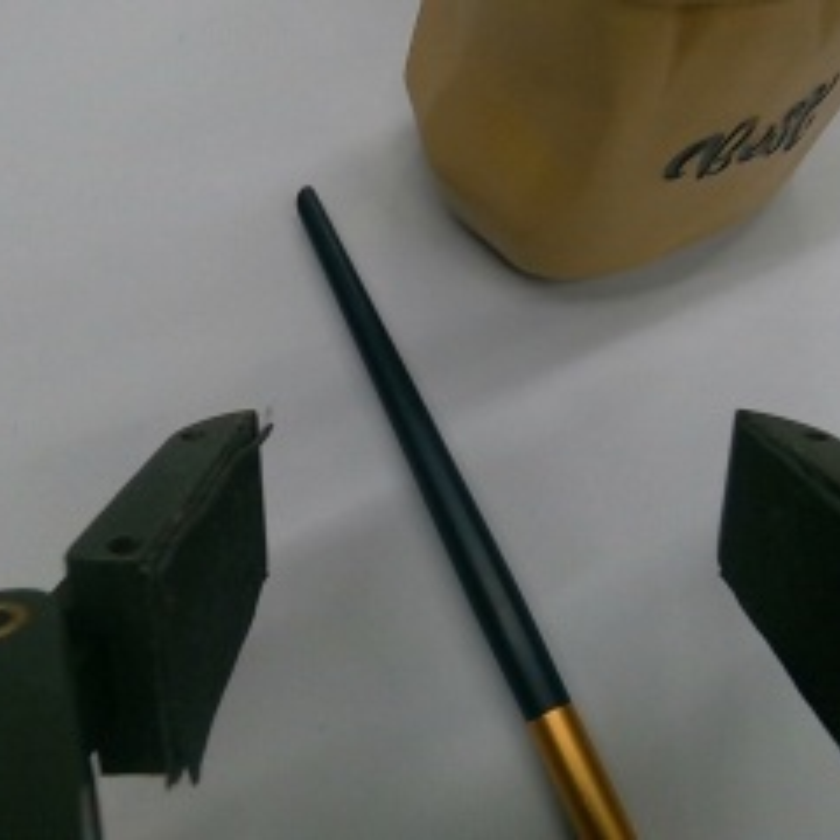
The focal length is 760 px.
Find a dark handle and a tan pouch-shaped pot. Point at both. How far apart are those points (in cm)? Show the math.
Dark handle: pixel (411, 411), depth ≈ 13.5 cm
Tan pouch-shaped pot: pixel (635, 124), depth ≈ 11.3 cm
Gap across the image ≈ 5.4 cm
Depth gap = 13.5 − 11.3 = 2.2 cm
Total distance = √(gap across the image² + depth gap²) = √(5.4² + 2.2²) = 5.8 cm
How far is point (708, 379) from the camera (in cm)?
14.1
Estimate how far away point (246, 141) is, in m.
0.168
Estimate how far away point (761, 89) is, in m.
0.113
